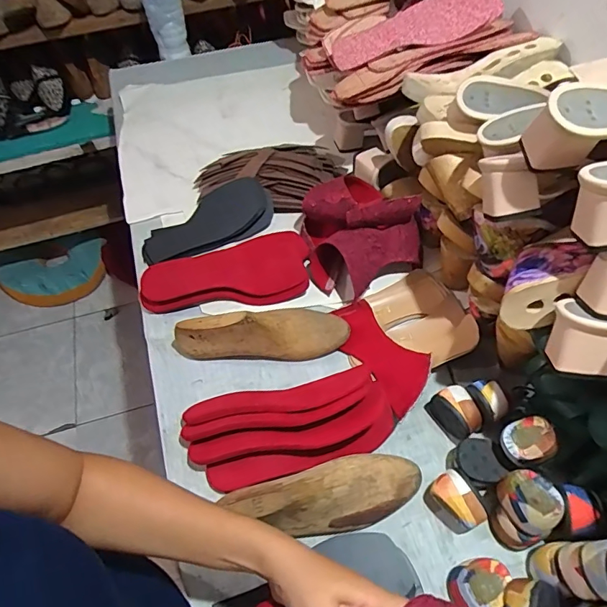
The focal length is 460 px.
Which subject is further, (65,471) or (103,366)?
(103,366)

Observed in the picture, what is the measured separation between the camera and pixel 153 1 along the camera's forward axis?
1092 millimetres

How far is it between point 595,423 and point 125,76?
3.821 ft

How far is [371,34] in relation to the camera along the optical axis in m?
0.746

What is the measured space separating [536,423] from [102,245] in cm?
169.7

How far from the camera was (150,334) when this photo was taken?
2.251 ft

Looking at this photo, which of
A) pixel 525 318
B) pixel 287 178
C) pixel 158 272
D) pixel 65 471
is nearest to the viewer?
pixel 65 471

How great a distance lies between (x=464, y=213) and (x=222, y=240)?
384 millimetres

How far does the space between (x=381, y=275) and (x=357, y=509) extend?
352 millimetres

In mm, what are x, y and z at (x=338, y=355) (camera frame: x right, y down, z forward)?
(51, 76, 666)

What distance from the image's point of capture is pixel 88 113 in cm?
128.0

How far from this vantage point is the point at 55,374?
5.072 feet

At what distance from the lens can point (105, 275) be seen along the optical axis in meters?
1.730

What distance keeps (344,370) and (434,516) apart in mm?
209

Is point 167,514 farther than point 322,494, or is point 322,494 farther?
point 322,494

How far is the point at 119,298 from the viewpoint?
1717 mm

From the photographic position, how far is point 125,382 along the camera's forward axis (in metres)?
1.554

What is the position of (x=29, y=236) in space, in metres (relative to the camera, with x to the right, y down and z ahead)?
(-0.961, -0.234, 1.608)

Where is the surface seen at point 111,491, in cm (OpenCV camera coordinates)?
(-15.7, 15.4, 37.6)

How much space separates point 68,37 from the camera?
45.70 inches

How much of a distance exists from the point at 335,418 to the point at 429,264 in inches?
12.76

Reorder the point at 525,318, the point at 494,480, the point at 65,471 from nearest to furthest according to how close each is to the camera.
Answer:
the point at 65,471, the point at 525,318, the point at 494,480
